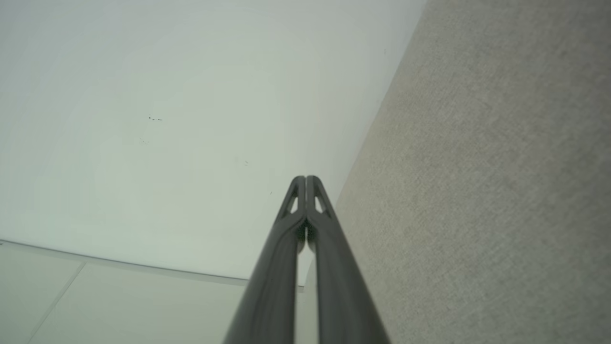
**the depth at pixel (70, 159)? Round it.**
~0.64 meters

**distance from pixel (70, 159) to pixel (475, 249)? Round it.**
~0.92 meters

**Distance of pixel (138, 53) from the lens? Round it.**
~0.52 meters

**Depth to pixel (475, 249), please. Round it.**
~0.16 meters

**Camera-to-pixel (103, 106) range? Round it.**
~0.57 meters

